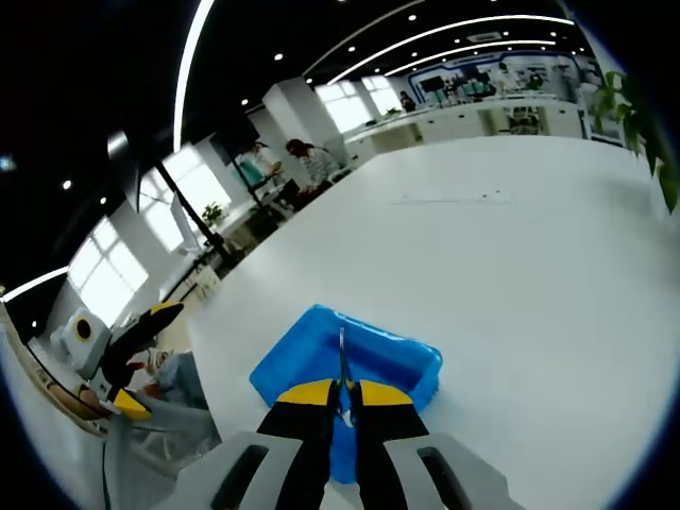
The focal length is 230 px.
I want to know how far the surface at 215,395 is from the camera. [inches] 11.3 in
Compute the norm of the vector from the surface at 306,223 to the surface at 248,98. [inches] 167.5 in
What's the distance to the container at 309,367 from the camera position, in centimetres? 25.4 cm
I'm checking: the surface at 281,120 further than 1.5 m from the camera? yes
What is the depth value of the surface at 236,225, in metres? 1.954 m
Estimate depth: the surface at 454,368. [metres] 0.180 m
